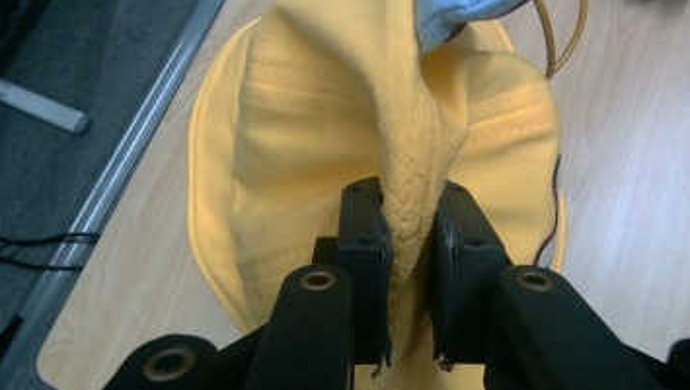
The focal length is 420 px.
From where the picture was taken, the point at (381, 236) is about 0.083 m away.
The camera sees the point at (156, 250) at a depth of 0.486 m.
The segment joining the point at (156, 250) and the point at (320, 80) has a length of 0.423 m.
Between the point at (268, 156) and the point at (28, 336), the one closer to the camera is the point at (268, 156).
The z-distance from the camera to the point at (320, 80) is 0.129 m.
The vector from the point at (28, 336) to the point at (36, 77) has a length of 0.882 m.
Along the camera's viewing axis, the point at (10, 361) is 1.198 m out.
